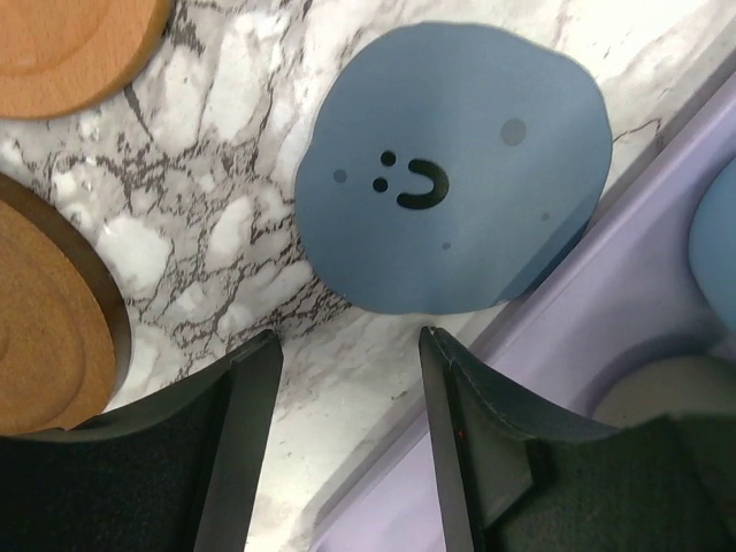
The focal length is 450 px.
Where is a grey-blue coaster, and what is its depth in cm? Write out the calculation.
Pixel: (453, 171)
Edge pixels: (395, 313), (507, 33)
Size in pixels = √((507 - 395)² + (313 - 33)²) = 302 px
Real size ≈ 8.4 cm
Distance from the camera = focal length × real size / size in pixels = 450 × 8.4 / 302 = 12.5 cm
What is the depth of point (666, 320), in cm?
14.6
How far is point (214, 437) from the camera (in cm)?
8.9
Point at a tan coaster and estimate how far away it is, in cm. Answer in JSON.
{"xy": [70, 52], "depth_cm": 10.6}
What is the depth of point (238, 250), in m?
0.137
